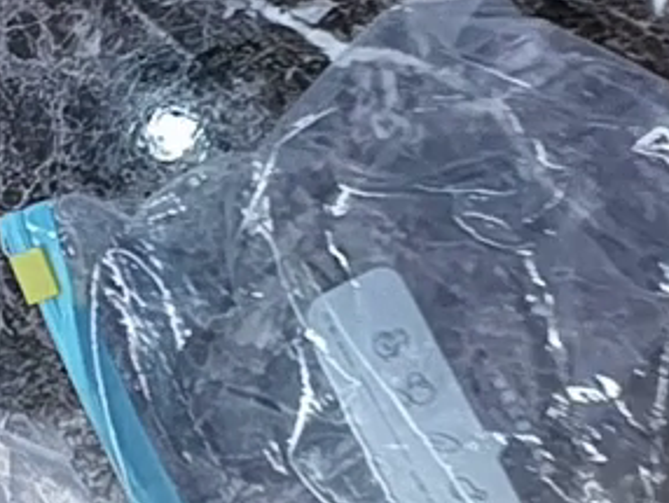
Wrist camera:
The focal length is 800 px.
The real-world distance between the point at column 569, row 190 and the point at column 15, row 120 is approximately 177 mm.
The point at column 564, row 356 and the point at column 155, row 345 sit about 116 mm from each other.
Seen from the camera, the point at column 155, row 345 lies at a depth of 230 mm.
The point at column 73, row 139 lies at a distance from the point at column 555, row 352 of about 160 mm.
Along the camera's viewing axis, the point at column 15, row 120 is 251 mm out.
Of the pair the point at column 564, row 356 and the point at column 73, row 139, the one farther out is the point at column 73, row 139.
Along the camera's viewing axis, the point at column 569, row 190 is 210 mm out.
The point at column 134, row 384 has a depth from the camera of 225 mm.
